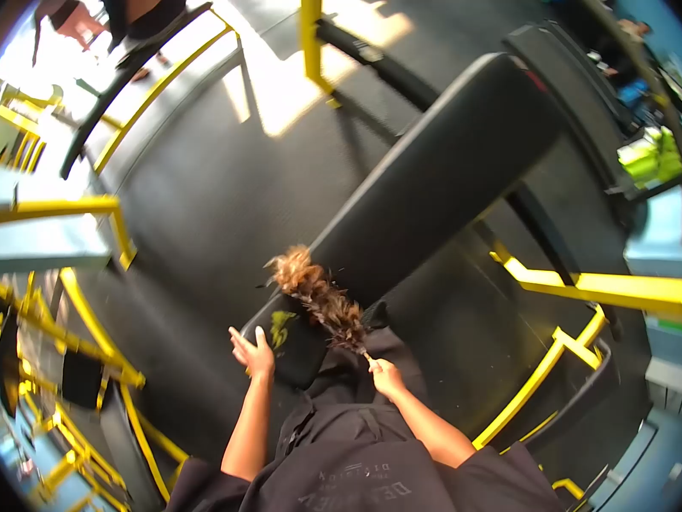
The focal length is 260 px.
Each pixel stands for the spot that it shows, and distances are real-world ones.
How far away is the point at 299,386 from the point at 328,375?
215mm

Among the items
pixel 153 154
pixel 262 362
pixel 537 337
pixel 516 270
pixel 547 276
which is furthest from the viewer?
pixel 537 337

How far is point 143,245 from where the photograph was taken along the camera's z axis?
1.17 m

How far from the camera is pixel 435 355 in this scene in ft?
4.18

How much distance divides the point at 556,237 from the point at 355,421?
707mm

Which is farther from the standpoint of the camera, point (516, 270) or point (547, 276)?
point (516, 270)

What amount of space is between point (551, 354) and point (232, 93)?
2.53 m

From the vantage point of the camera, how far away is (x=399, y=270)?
0.72 m

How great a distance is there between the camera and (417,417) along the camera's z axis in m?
0.44

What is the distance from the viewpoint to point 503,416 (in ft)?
3.99

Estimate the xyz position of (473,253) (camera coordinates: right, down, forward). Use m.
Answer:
(0.708, -0.014, 1.284)

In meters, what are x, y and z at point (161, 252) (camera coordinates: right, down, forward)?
(-0.975, -0.020, 1.188)

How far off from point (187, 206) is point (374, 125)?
987 millimetres

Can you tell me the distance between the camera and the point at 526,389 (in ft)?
4.04

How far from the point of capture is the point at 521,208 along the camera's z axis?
0.55 metres

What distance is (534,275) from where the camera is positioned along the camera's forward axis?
884mm

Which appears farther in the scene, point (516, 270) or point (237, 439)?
point (516, 270)

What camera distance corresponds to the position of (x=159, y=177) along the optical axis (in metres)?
1.12

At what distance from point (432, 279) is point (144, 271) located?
1.56 metres

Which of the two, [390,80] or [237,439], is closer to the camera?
[237,439]

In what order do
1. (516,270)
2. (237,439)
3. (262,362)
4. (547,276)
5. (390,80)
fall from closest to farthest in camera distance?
(237,439) → (262,362) → (390,80) → (547,276) → (516,270)

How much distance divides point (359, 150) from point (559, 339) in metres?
1.77

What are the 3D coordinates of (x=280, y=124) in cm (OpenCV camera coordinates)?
(-34.8, -73.7, 131.9)
